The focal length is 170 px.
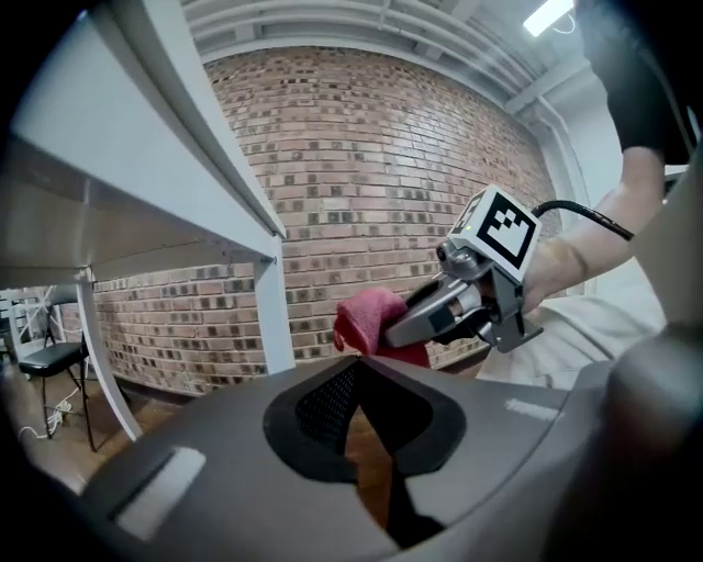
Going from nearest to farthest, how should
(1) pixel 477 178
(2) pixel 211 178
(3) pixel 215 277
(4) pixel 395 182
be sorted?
1. (2) pixel 211 178
2. (3) pixel 215 277
3. (4) pixel 395 182
4. (1) pixel 477 178

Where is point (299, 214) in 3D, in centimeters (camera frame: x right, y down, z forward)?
(-21.9, -24.2, 61.7)

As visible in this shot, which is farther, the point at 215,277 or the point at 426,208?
the point at 426,208

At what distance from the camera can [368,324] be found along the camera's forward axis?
0.149 meters

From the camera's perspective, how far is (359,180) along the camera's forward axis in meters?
0.663

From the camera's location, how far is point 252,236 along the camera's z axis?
0.557 ft

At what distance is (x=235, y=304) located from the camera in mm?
570

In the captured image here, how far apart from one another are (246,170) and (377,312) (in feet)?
0.573

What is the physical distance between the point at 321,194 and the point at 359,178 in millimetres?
186

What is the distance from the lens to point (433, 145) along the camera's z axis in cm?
74.4

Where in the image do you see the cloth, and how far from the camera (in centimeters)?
[368,317], 15.0 centimeters

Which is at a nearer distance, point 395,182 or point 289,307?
point 289,307

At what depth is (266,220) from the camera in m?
0.214

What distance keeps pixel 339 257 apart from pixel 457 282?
1.784 feet

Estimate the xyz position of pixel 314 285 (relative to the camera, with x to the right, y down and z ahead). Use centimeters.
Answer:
(-15.6, 4.0, 63.4)

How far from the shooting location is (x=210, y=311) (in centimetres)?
54.7

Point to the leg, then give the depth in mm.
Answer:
[274,317], 287 mm

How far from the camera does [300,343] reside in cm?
62.4

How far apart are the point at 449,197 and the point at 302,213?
744 millimetres
